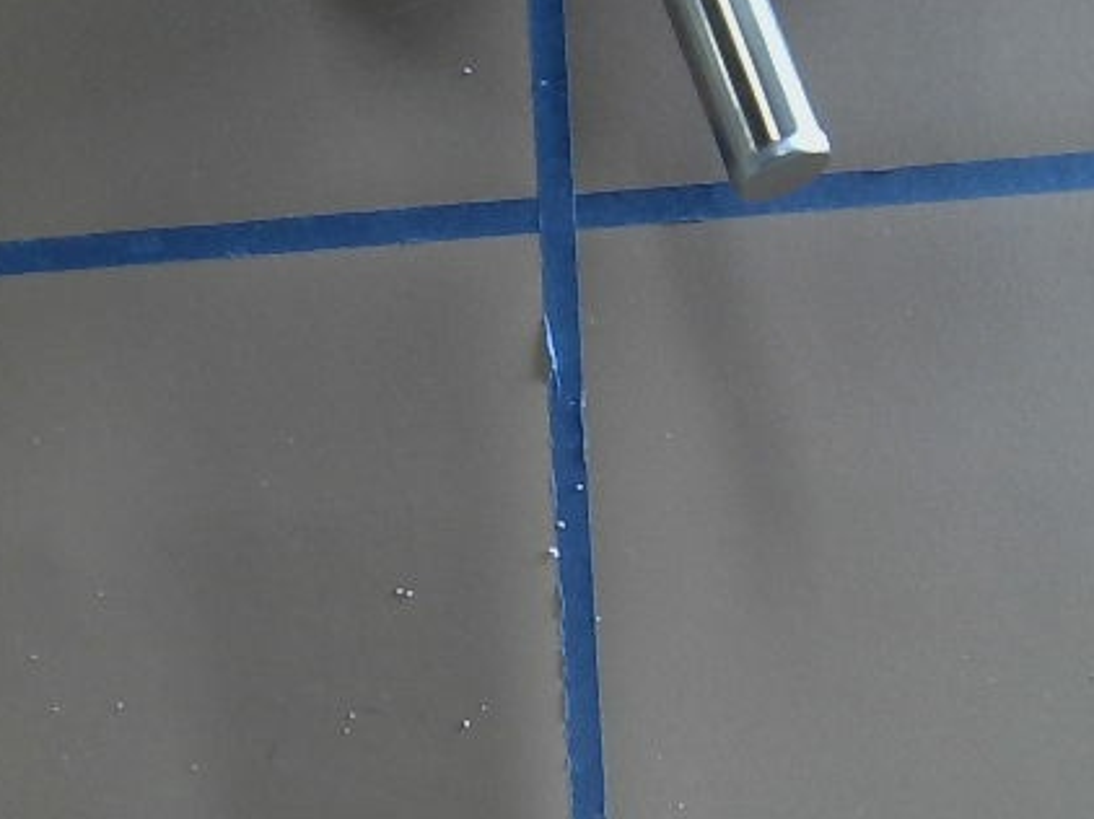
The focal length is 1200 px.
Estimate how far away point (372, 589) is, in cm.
34.5
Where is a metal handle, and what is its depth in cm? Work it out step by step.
Position in the image: (729, 53)
Edge pixels: (687, 59), (779, 25)
Size in pixels = sqrt((779 - 687)^2 + (59 - 25)^2) = 98 px
Real size: about 1.8 cm
Depth = focal length * real size / size in pixels = 1200 * 1.8 / 98 = 22.0 cm
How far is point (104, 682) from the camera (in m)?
0.35
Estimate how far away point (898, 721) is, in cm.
33.2
